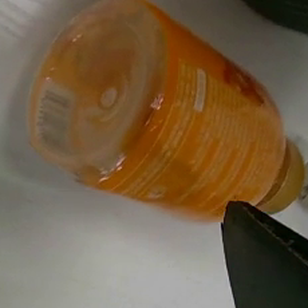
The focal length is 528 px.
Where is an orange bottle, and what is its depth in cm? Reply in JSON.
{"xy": [160, 113], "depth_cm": 14.4}
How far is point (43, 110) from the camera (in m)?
0.19
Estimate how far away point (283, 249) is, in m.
0.10
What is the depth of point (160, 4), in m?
0.21
